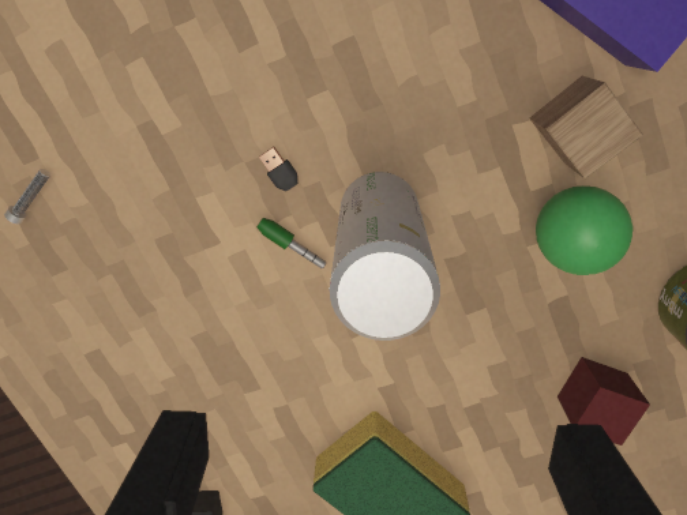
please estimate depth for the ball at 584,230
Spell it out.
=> fourteen inches
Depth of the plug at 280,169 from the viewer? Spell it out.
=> fifteen inches
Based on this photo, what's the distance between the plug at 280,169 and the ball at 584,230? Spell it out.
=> eight inches
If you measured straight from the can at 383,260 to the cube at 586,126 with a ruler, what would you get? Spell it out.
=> six inches
